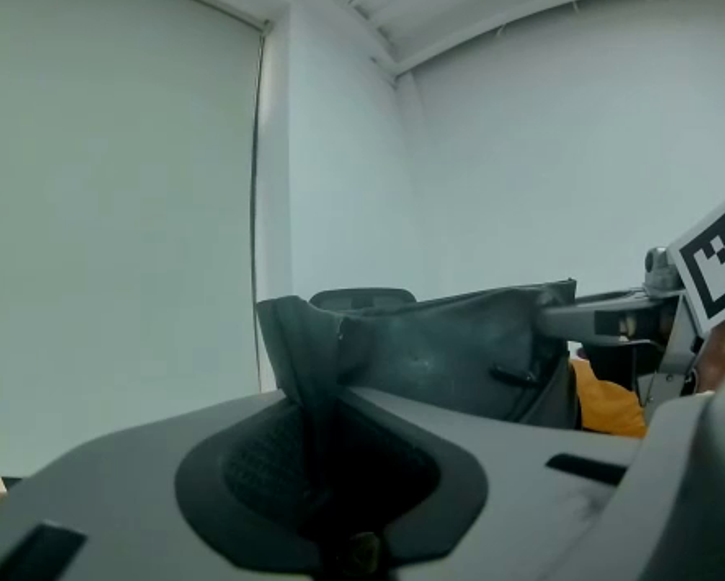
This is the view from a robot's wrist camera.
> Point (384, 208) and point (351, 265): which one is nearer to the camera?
Of point (384, 208) and point (351, 265), the camera is closer to point (351, 265).
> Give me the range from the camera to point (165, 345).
The distance between the camera and point (165, 345) comes out to 62 centimetres.
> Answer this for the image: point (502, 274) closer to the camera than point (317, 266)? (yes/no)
No.
